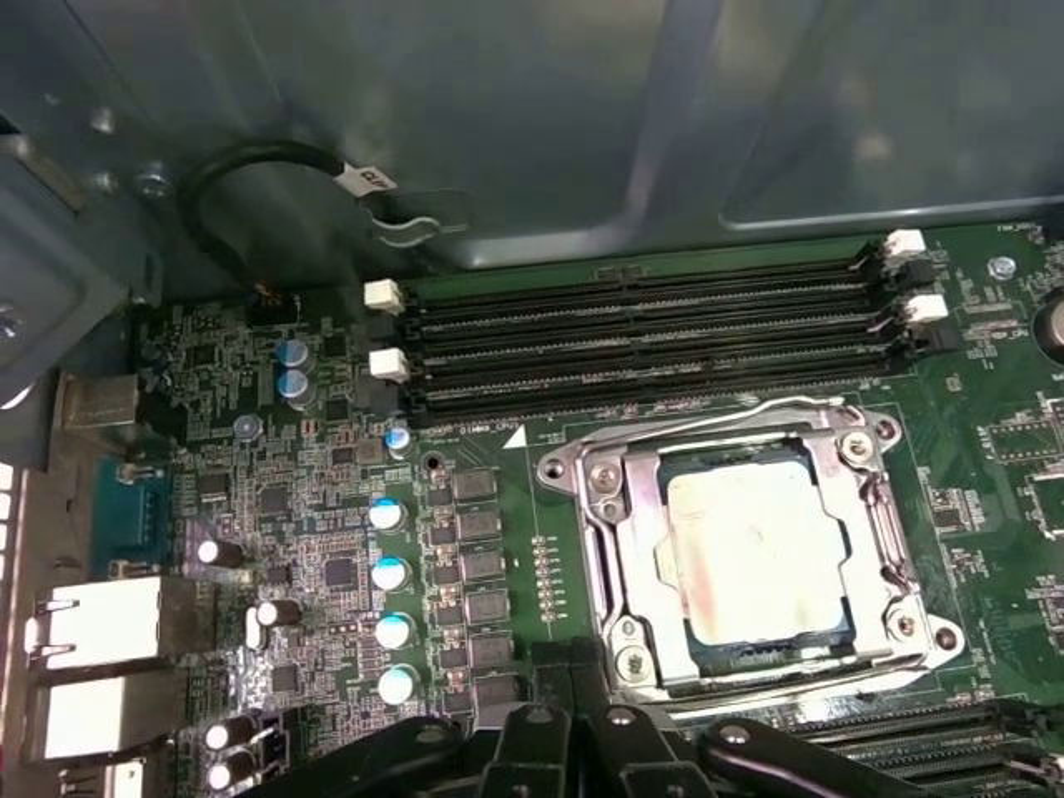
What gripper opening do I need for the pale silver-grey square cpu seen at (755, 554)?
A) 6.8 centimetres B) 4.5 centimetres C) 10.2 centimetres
B
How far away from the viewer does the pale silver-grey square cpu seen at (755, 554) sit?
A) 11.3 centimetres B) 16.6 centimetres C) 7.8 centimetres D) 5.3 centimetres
B
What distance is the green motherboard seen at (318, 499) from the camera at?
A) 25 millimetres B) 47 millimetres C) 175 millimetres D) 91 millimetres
C
